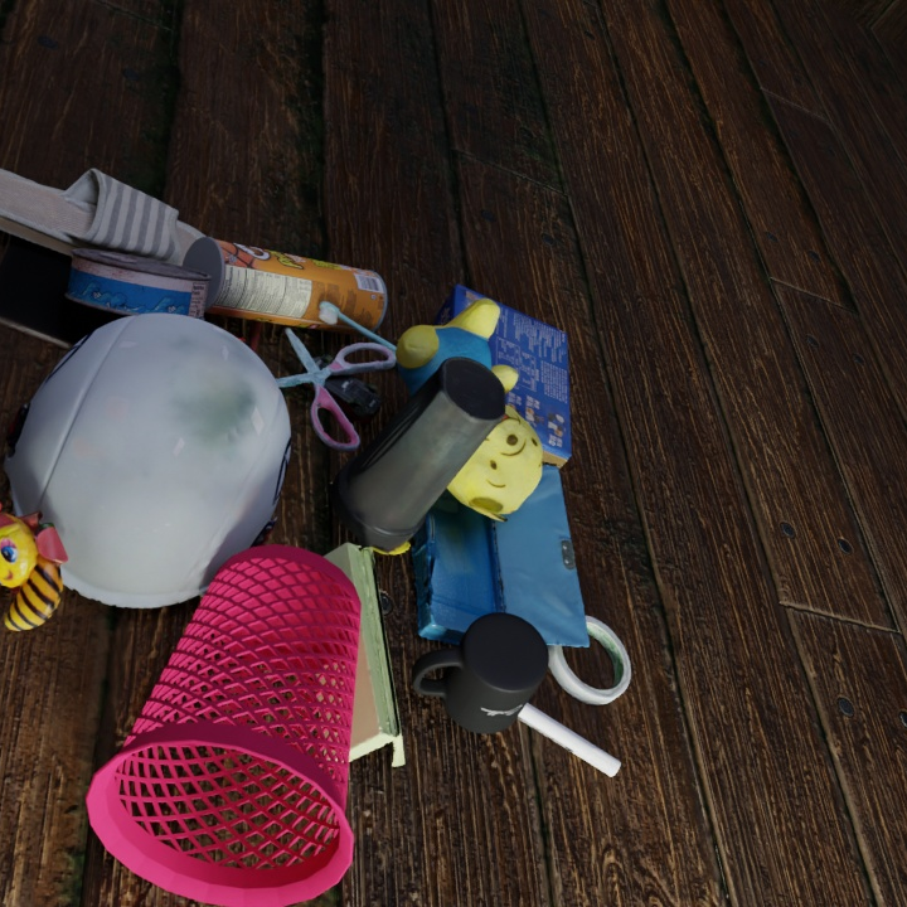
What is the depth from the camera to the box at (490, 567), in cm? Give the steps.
Edges: (548, 465), (548, 644)
Real span across the line of sight ≈ 18.2 cm
Span in the image = 644 − 465 = 179 px
Focal length ≈ 1160 px
Depth = focal length × real span / span in the image = 1160 × 18.2 / 179 = 117.9 cm
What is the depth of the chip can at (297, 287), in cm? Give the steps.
Edges: (181, 264), (387, 306)
Real span across the line of sight ≈ 22.1 cm
Span in the image = √((387 − 181)² + (306 − 264)²) = 210 px
Depth = focal length × real span / span in the image = 1160 × 22.1 / 210 = 122.1 cm
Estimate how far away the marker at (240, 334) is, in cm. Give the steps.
Edges: (101, 313), (260, 333)
Real span across the line of sight ≈ 15.9 cm
Span in the image = √((260 − 101)² + (333 − 313)²) = 160 px
Depth = focal length × real span / span in the image = 1160 × 15.9 / 160 = 115.3 cm
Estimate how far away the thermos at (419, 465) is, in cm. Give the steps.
Edges: (498, 378), (351, 535)
Real span across the line of sight ≈ 19.8 cm
Span in the image = √((498 − 351)² + (535 − 378)²) = 215 px
Depth = focal length × real span / span in the image = 1160 × 19.8 / 215 = 106.8 cm
